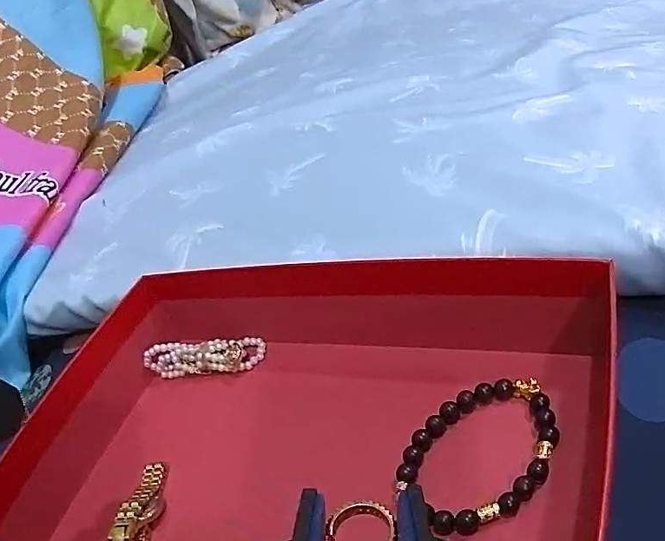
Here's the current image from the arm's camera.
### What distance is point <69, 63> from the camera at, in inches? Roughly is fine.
Somewhere near 23 in.

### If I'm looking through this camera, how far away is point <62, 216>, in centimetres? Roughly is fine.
The depth is 43 cm.

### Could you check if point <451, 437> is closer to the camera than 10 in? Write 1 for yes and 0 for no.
1

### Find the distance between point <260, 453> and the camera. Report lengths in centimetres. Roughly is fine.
22 cm or so.

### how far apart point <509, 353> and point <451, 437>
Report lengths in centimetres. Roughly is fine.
5 cm

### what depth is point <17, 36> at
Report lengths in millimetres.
That's 536 mm.

